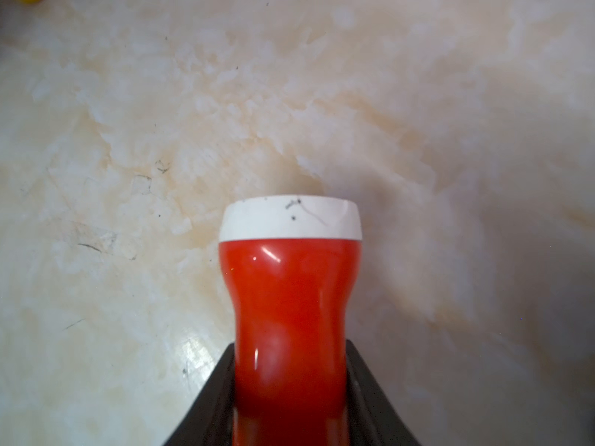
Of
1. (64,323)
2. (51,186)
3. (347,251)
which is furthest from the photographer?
(51,186)

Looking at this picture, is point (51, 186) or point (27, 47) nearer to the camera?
point (51, 186)

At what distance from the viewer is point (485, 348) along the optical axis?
4.23 inches

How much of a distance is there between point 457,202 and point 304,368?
101mm

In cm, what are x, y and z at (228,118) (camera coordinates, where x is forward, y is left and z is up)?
(14.8, 4.2, 5.9)

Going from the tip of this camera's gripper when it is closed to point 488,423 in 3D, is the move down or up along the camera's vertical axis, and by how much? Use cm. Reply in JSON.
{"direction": "down", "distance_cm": 2.5}

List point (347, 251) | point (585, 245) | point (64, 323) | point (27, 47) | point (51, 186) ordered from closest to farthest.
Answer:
1. point (347, 251)
2. point (585, 245)
3. point (64, 323)
4. point (51, 186)
5. point (27, 47)

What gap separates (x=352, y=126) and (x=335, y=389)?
0.115 metres

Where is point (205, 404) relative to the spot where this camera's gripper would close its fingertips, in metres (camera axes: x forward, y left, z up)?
(-0.026, 0.024, 0.001)

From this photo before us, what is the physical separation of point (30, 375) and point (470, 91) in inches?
10.67

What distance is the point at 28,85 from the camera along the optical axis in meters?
0.176

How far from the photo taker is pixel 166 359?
4.86 inches

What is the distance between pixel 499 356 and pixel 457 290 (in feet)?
0.091

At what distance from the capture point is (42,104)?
170mm

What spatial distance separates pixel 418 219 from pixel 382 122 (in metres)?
0.052

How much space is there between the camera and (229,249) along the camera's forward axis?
0.082m

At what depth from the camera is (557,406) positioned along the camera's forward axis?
0.329 ft

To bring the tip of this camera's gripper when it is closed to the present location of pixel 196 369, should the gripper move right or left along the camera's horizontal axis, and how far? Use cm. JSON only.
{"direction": "left", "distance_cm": 4.7}

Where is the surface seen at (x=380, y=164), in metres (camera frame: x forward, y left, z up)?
(0.130, -0.043, 0.028)

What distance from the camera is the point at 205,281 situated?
12.9 cm

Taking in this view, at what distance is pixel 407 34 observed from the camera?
0.474 feet

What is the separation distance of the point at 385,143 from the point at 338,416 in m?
0.114

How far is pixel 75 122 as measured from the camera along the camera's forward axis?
0.534 feet

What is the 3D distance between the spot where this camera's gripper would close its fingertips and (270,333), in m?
0.027

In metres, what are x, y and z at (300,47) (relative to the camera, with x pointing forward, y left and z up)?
(0.152, -0.002, 0.102)

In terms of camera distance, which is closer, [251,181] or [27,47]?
[251,181]
